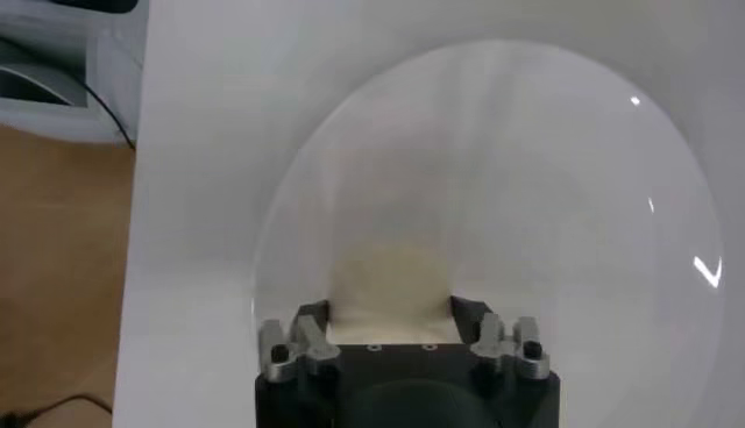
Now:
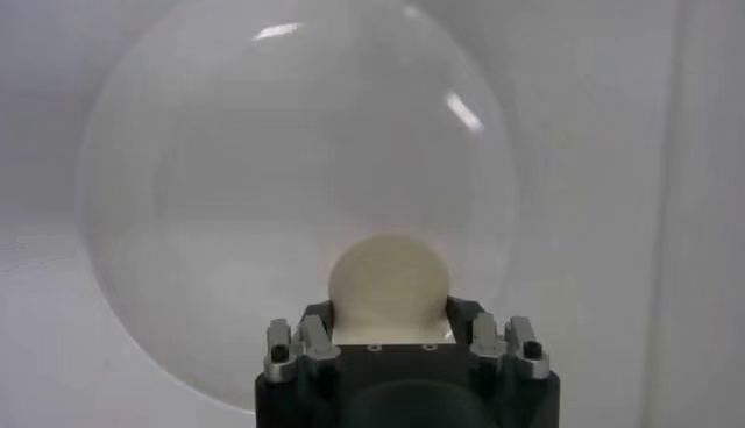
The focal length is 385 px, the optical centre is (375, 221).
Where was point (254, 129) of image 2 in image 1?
[427, 217]
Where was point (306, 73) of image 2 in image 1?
[487, 159]
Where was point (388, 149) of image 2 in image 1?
[562, 243]
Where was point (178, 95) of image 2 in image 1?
[357, 179]
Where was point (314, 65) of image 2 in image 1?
[496, 151]
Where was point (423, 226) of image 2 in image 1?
[591, 329]
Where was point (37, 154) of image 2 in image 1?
[214, 232]
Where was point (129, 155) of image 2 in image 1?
[303, 240]
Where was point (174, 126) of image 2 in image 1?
[348, 211]
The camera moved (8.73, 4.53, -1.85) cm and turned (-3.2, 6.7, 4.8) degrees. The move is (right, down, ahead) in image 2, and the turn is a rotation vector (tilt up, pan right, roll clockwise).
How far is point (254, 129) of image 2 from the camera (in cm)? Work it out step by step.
Match in image 1: (427, 217)
Lens distortion: small
With the camera's turn undone = (427, 217) rotated by (3.2, -6.7, -4.8) degrees = (380, 193)
Disparity in x = 380 - 254 = 126 px
Pixels from centre = 380 - 375 = 5 px
Depth = (focal length × move right - pixels from centre × move ahead) / disparity = (385 × 8.73 - 5 × (-1.85)) / 126 = (3361.05 - (-9.25)) / 126 = 3370.3 / 126 = 26.7 cm
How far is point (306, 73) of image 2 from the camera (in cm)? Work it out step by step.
Match in image 1: (487, 159)
Lens distortion: small
With the camera's turn undone = (487, 159) rotated by (3.2, -6.7, -4.8) degrees = (434, 131)
Disparity in x = 434 - 306 = 128 px
Pixels from centre = 434 - 375 = 59 px
Depth = (focal length × move right - pixels from centre × move ahead) / disparity = (385 × 8.73 - 59 × (-1.85)) / 128 = (3361.05 - (-109.15)) / 128 = 3470.2 / 128 = 27.1 cm
